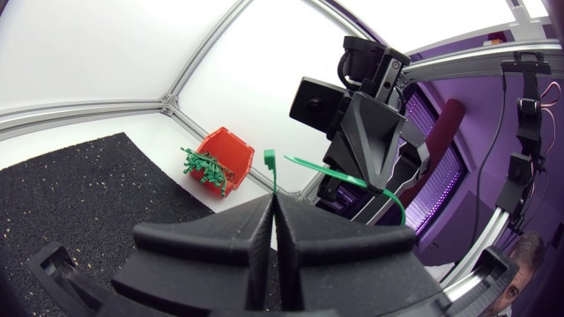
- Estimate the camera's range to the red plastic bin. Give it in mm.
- 684 millimeters.
